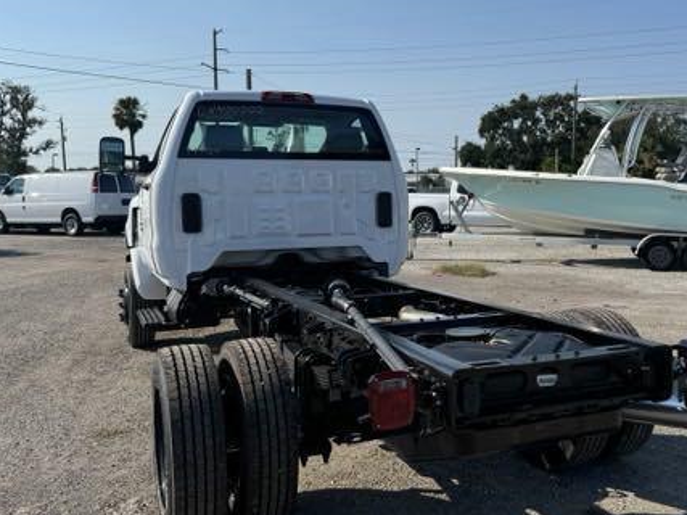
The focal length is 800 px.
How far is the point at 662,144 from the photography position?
2489 inches

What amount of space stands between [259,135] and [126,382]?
241 cm

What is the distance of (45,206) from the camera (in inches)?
1019

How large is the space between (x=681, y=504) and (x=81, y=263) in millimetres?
14714

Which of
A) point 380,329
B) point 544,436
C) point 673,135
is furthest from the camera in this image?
point 673,135

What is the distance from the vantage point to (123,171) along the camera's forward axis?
687 cm

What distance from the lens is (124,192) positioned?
25.1 m

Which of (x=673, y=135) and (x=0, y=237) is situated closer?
(x=0, y=237)

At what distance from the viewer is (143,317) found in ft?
21.4

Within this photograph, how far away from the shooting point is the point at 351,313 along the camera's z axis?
4.16m

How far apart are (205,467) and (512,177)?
13588 mm

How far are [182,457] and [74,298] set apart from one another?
8.92m

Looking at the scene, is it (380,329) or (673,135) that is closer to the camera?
(380,329)

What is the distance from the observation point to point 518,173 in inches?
643

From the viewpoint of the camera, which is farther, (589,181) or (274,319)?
(589,181)

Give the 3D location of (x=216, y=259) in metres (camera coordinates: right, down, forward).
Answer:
(-0.91, 0.02, 5.85)

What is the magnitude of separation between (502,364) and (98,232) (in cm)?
2537

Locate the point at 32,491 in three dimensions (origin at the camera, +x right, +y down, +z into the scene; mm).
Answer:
(-1680, 1272, 4499)

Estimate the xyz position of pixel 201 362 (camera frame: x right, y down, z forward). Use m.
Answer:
(-0.66, 0.49, 3.79)

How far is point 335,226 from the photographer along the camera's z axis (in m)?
6.13

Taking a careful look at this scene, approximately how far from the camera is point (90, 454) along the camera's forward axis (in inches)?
200

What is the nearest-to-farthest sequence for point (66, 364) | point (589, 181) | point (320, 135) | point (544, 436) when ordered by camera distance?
1. point (544, 436)
2. point (320, 135)
3. point (66, 364)
4. point (589, 181)

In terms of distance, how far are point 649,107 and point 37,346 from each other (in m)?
12.9
